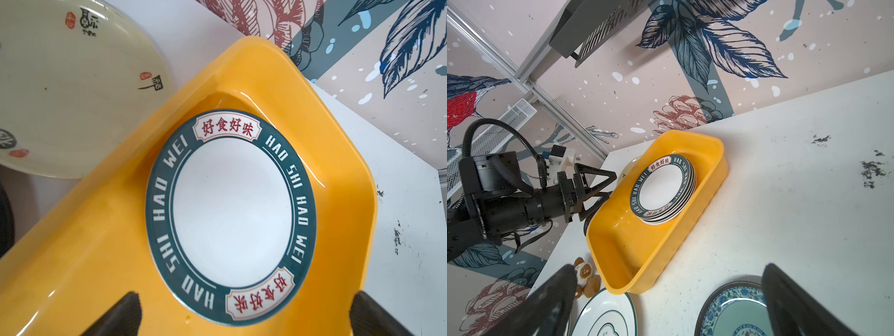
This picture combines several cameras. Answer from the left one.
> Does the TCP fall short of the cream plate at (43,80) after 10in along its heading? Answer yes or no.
no
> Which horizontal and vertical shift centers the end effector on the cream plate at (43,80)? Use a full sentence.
To center the cream plate at (43,80) on the tool axis, the gripper moves 6in to the left and 3in up.
